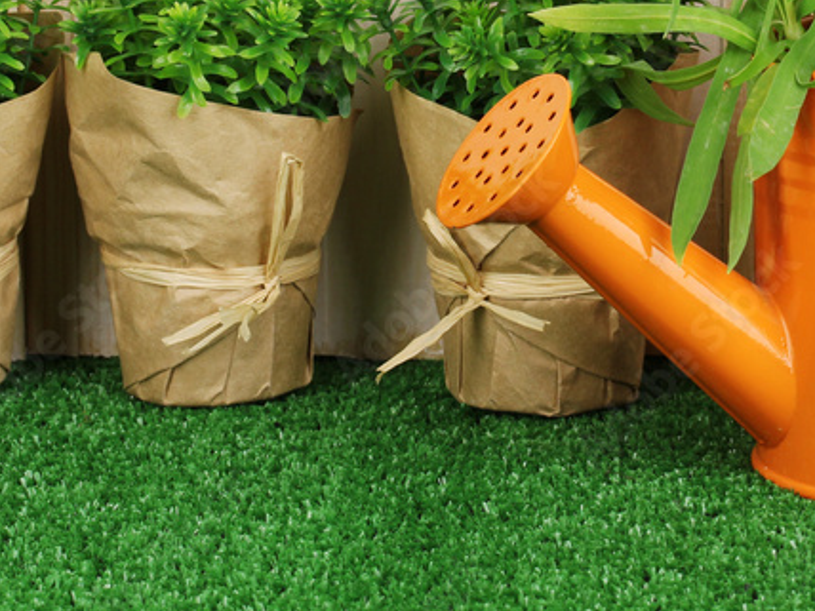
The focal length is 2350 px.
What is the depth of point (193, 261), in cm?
76.1
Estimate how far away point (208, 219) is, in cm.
75.5
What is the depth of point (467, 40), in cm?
74.0
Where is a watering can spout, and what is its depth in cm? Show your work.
Location: (625, 256)
Edges: (477, 126), (793, 404)
Span in the image = sqrt((793 - 477)^2 + (404 - 126)^2) = 421 px
Physical span ≈ 12.2 cm
Distance from the camera = focal length * physical span / span in the image = 2350 * 12.2 / 421 = 68.1 cm
